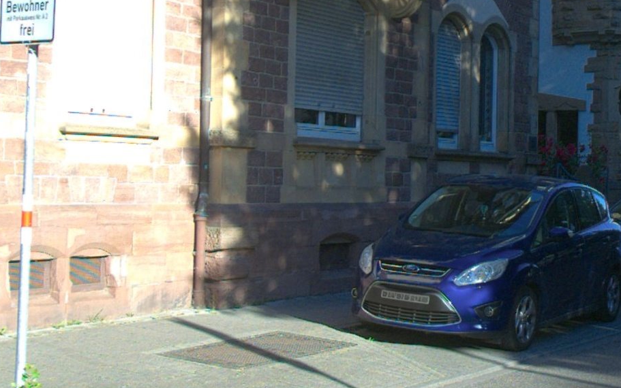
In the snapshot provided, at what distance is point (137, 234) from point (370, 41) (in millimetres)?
4769

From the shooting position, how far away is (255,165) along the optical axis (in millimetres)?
12719

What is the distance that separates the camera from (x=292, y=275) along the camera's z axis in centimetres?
1317

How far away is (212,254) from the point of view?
12.2 m

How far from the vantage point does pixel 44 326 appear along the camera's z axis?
34.7 feet

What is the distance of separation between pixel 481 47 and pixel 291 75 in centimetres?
529

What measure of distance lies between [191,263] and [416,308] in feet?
9.76

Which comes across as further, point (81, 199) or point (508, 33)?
point (508, 33)

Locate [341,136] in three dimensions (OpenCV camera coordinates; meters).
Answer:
(0.40, -0.72, 14.46)

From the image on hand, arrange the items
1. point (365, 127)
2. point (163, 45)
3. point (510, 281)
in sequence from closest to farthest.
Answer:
point (510, 281)
point (163, 45)
point (365, 127)

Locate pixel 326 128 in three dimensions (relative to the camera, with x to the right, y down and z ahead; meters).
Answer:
(0.21, -0.80, 14.19)

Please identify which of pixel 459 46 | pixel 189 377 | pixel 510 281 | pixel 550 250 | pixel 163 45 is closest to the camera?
pixel 189 377

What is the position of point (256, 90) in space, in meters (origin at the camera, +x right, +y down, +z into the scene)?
(-0.61, -1.13, 12.69)

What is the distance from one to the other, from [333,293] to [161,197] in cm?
297

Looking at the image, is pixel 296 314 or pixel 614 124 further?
pixel 614 124

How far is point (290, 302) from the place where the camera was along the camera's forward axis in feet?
43.2

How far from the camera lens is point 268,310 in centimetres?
1263

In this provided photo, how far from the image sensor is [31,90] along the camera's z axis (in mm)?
10454

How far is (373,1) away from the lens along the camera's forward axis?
14592 mm

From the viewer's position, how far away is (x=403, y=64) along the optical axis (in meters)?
15.1

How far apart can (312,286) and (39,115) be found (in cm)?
427

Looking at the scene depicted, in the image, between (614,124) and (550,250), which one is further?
(614,124)

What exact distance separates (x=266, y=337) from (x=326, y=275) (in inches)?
130
